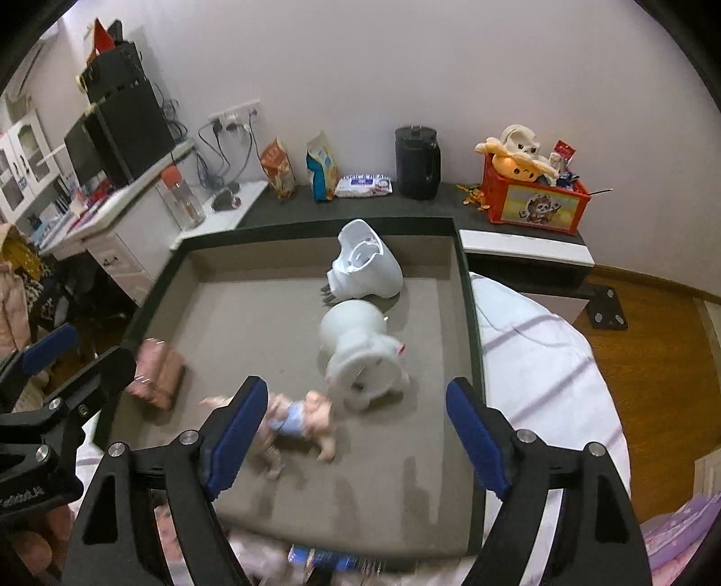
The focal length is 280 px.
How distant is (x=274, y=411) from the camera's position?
0.499ft

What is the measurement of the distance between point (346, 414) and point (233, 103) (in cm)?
111.1

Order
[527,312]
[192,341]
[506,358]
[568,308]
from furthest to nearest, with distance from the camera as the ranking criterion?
[568,308] → [192,341] → [527,312] → [506,358]

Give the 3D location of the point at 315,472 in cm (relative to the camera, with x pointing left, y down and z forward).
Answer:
(2.7, 10.9, 16.2)

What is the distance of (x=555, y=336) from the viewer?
0.633 feet

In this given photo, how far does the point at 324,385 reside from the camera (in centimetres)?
20.0

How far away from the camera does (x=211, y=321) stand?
9.95 inches

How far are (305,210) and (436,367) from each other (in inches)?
32.75

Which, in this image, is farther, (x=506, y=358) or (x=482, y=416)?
(x=506, y=358)

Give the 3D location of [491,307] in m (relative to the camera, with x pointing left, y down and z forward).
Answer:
(-0.118, -0.002, 0.220)

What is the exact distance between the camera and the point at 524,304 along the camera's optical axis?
22.0 centimetres

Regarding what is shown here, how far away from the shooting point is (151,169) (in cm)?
72.1

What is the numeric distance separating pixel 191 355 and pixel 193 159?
3.645 ft

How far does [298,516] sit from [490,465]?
0.461ft

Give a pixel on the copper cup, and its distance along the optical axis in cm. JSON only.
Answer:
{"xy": [157, 377], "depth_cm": 18.4}

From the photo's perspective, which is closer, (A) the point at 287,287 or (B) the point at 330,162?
(A) the point at 287,287

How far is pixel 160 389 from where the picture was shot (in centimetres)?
18.3

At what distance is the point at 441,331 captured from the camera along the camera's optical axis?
0.696ft

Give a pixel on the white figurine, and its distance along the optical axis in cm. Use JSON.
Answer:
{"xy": [361, 356], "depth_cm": 15.1}
